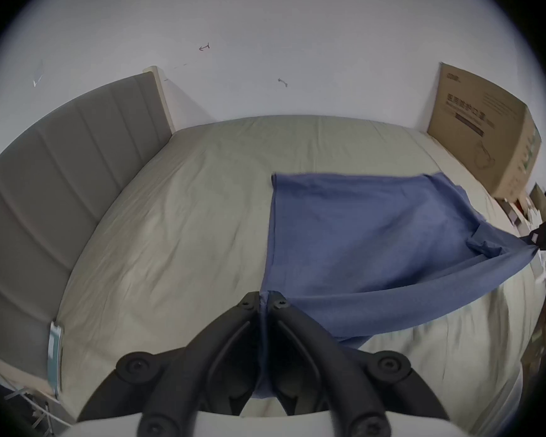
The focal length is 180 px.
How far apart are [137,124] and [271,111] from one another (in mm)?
598

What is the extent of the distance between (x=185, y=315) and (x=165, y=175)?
0.42 m

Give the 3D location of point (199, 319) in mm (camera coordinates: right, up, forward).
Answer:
(-98, -138, 204)

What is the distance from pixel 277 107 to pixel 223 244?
745 millimetres

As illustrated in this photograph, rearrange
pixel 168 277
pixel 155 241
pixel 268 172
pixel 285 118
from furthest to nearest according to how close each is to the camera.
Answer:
pixel 285 118 > pixel 268 172 > pixel 155 241 > pixel 168 277

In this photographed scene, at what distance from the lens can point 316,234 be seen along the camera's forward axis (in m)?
0.29

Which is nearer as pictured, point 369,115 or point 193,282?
point 193,282

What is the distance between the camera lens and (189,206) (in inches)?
13.98

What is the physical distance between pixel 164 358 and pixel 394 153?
2.328 ft

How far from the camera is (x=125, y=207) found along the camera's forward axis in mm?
375

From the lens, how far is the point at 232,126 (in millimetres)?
696

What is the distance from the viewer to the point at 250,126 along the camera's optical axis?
67.5cm

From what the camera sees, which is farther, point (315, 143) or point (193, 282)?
point (315, 143)

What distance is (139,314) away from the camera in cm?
20.0

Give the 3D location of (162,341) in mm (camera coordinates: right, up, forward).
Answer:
(-150, -172, 177)

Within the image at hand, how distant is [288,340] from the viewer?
6.8 cm

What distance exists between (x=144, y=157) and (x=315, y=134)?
64.6 cm

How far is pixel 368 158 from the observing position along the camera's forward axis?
18.32 inches

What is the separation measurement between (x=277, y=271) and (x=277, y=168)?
27.0cm

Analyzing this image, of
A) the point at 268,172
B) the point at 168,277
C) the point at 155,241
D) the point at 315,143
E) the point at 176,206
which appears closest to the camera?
the point at 168,277

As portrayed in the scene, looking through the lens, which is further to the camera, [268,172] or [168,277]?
[268,172]

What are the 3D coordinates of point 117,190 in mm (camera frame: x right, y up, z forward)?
(-491, 92, 419)

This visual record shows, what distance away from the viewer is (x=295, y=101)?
727 millimetres
